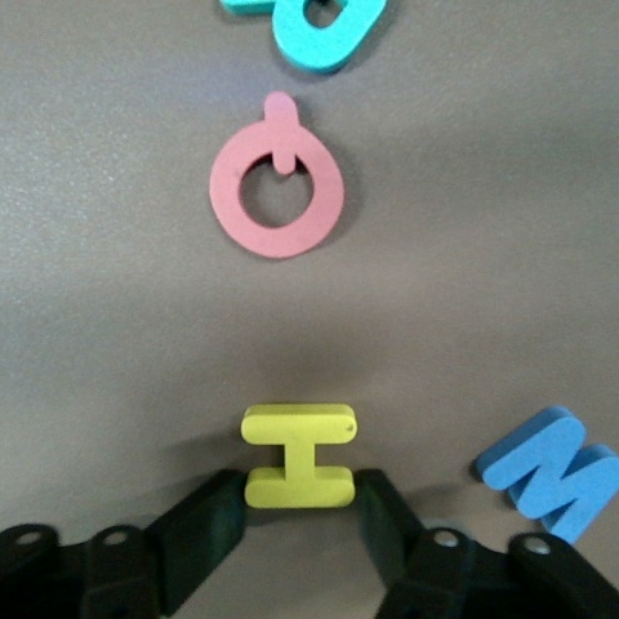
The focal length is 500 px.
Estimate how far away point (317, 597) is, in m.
0.159
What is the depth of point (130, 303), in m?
0.134
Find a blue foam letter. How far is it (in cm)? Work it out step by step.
Location: (559, 484)
Opposite edges: (518, 509), (585, 430)
Apparent span = sqrt((585 - 518)^2 + (509 - 430)^2) = 104 px
True span: about 3.0 cm
Distance from the camera = focal length * true span / apparent span = 500 * 3.0 / 104 = 14.4 cm
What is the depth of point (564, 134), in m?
0.127
